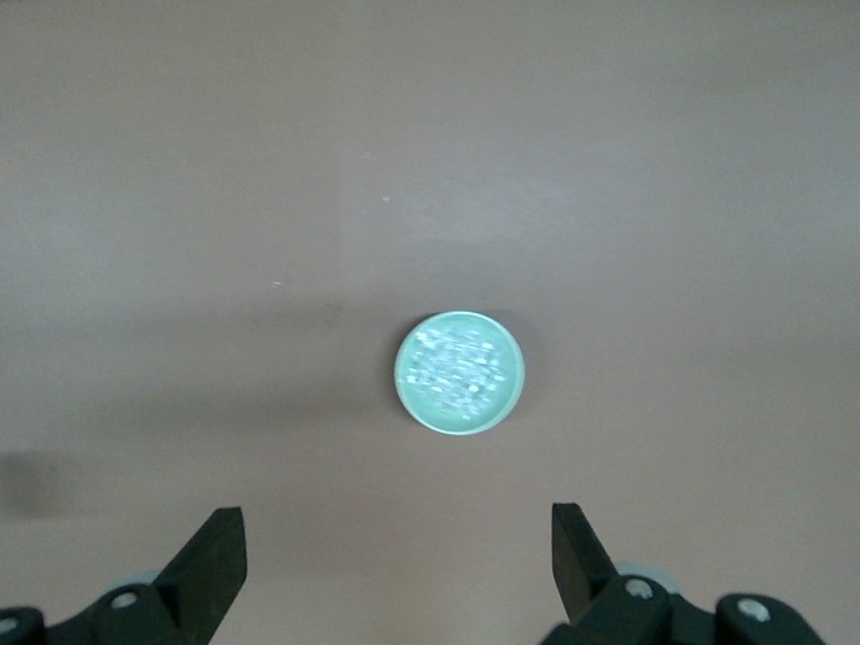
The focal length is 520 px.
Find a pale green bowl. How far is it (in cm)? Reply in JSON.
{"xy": [458, 366], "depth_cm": 58.5}
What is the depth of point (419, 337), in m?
0.574
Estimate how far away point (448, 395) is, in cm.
58.7
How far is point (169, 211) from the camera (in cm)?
57.0
